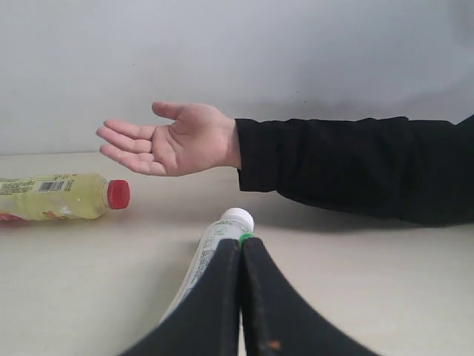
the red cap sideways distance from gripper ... 15.5 cm left.
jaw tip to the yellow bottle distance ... 44.1 cm.
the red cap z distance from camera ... 49.6 cm.
